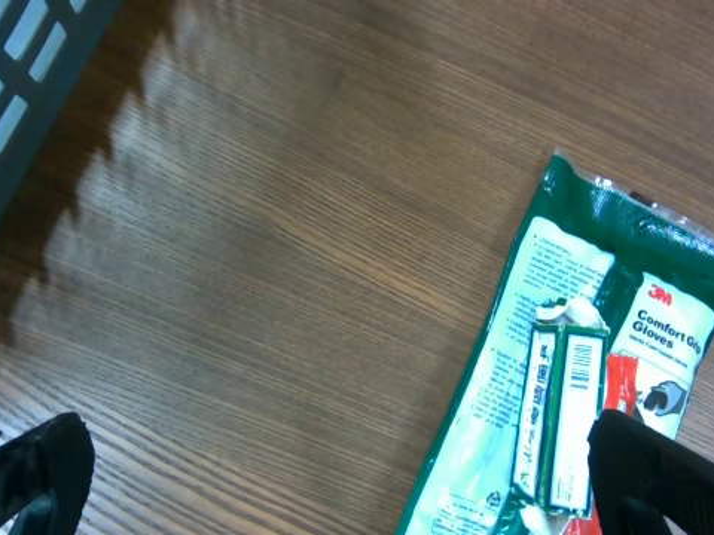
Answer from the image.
(1) The spot at x=115, y=373 is how far from the spot at x=365, y=320? Give it in m. A rough figure will do. Leave out the unit.
Solution: 0.14
(2) What is the true 3D distance from the spot at x=110, y=66 to the spot at x=670, y=500? Give it in m. A rough figure will do. Leave out the unit.
Solution: 0.30
(3) closer one? the spot at x=670, y=500 / the spot at x=397, y=79
Solution: spot at x=670, y=500
(4) Quick one: depth of the spot at x=115, y=373? Give it in m. A rough figure will do. Leave out the unit.
Solution: 0.25
(5) what depth is the spot at x=595, y=170 at
Give it in m. A rough figure will do. Leave out the unit.
Solution: 0.29
(6) Let me know the depth of the spot at x=539, y=39. Give it in m. A rough figure will do. Leave out the unit.
Solution: 0.30
